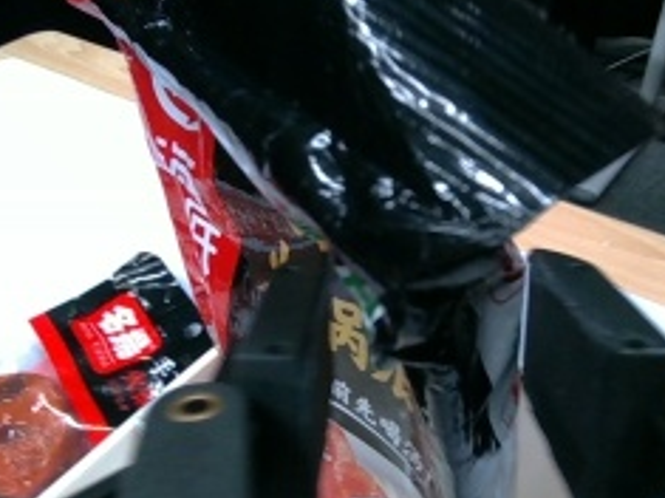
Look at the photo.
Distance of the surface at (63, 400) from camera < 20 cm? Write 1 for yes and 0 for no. 0
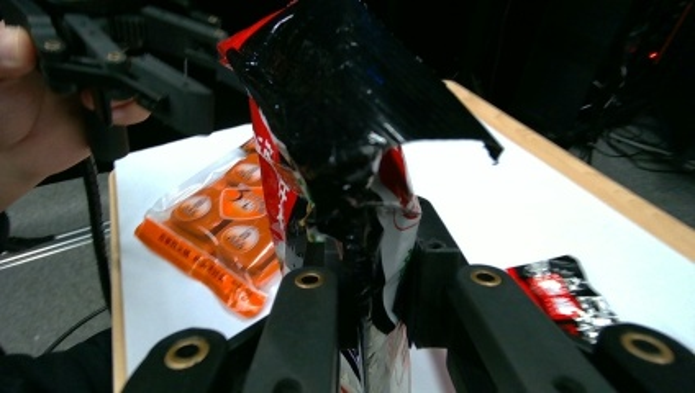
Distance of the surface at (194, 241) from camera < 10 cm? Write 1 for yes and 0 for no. 0
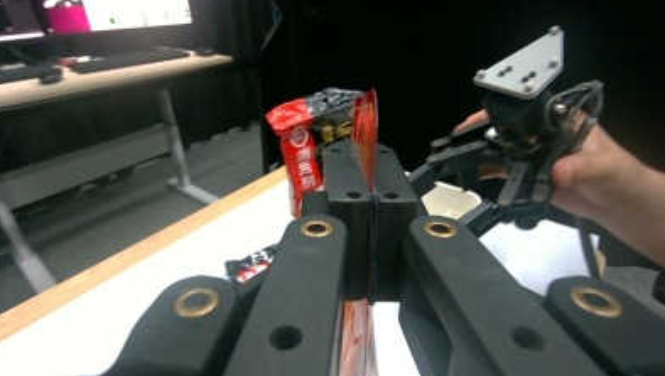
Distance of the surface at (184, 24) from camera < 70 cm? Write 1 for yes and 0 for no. 0
